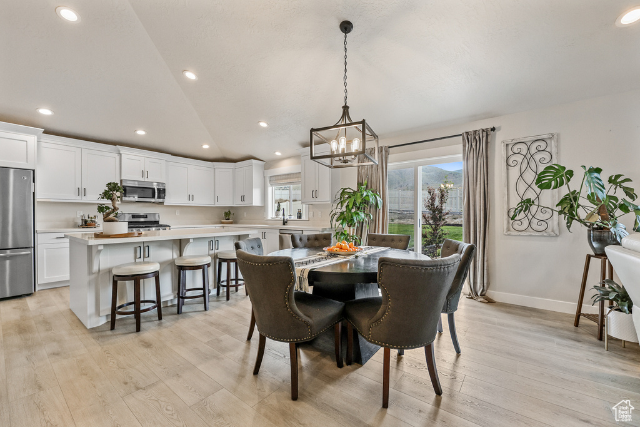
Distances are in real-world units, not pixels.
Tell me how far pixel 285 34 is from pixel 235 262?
2.87 m

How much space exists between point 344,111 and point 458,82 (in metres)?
1.76

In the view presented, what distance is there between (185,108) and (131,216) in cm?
241

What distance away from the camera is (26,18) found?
2766 millimetres

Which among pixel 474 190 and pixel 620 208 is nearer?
pixel 620 208

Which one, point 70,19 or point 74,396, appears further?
point 70,19

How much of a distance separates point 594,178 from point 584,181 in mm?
509

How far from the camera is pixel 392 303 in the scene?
1.50 m

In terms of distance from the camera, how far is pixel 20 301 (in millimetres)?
3553

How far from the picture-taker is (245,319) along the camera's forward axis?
2938 millimetres

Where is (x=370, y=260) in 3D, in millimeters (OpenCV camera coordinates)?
(413, 387, 2195)

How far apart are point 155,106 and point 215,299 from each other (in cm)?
322

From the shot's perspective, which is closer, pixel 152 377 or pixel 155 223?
pixel 152 377

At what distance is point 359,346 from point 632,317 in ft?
6.90

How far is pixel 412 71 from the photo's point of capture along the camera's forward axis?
10.2 feet

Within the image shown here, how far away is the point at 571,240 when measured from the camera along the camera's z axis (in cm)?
310

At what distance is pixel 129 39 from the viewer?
3.23m

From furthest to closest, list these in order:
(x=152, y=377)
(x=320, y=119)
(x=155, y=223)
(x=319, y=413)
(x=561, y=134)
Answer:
(x=155, y=223) > (x=320, y=119) > (x=561, y=134) > (x=152, y=377) > (x=319, y=413)

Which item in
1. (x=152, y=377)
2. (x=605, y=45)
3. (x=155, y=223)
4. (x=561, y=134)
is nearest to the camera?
(x=152, y=377)

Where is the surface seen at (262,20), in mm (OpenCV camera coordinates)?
(-594, -1981, 2750)

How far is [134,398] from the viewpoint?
1.67 meters

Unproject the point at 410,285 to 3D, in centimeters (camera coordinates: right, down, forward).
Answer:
(48, 38, 143)

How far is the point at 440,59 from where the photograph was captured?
113 inches
